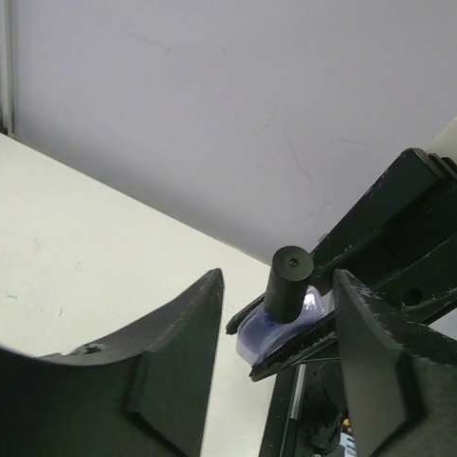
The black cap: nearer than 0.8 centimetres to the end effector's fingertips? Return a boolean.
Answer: false
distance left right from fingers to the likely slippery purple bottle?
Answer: 0.5 centimetres to the right
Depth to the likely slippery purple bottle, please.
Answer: 14.5 centimetres
